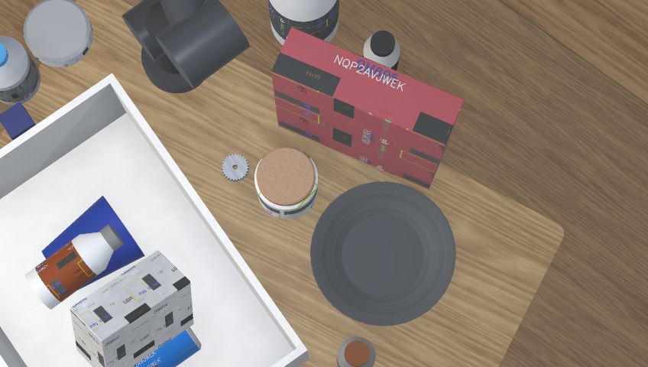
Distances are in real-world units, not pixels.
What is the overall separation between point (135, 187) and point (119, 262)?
12.1 cm

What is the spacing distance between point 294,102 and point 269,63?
0.215 m

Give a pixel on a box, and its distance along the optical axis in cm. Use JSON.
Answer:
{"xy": [133, 313], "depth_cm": 194.5}

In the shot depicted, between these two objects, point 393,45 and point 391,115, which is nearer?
point 391,115

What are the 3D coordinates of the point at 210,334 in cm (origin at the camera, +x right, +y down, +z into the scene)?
(-14.2, 18.9, 211.8)

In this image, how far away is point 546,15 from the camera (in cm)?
284.6

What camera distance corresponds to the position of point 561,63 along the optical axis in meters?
2.179

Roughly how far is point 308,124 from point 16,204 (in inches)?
15.38

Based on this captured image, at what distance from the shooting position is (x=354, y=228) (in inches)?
84.22

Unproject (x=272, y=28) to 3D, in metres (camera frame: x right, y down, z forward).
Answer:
(-0.066, -0.198, 2.171)

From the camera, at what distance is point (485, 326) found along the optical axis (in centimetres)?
212.2

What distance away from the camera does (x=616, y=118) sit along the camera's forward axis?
85.32 inches

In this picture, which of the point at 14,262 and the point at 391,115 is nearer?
the point at 391,115

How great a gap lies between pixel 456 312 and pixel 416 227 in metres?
0.117

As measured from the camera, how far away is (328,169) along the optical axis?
2.156 m

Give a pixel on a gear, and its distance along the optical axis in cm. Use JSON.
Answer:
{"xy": [231, 164], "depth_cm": 214.7}

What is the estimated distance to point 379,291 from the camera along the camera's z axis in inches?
83.69

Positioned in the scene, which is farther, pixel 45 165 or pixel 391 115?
pixel 45 165

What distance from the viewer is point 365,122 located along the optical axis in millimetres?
1919
